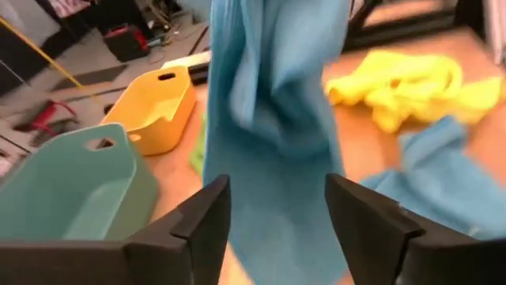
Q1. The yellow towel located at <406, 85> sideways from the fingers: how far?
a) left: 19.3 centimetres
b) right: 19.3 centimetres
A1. b)

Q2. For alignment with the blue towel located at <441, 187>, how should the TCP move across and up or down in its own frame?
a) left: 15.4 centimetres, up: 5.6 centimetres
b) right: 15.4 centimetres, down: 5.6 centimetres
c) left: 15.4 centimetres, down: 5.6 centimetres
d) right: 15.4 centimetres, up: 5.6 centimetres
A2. b)

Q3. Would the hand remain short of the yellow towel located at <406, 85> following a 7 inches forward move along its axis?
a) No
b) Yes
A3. b)

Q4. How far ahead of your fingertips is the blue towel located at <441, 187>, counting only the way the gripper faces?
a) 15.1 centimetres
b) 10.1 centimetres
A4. b)

